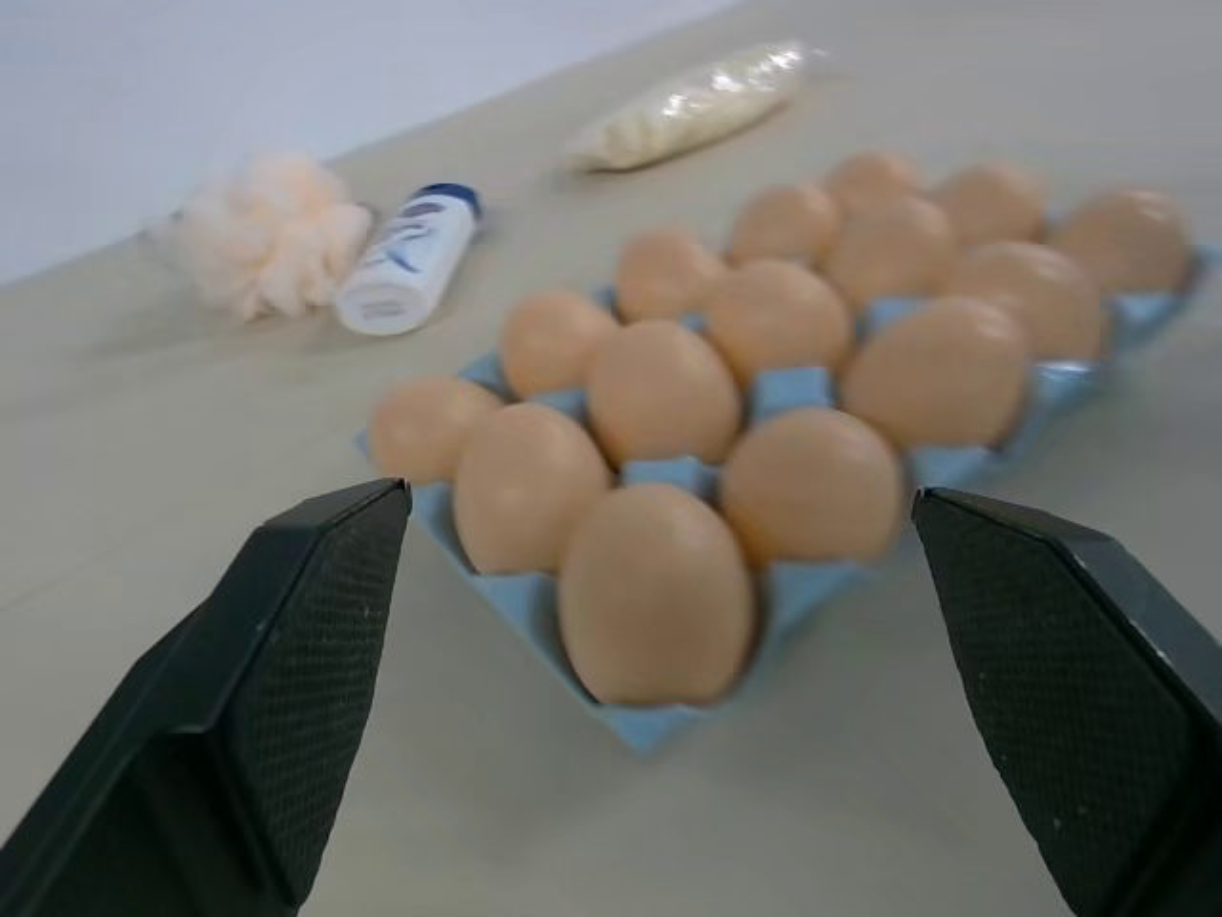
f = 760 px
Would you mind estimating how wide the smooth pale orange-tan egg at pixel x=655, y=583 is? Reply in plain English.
1.6 inches
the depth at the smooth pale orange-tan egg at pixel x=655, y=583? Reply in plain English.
Approximately 5.7 inches.
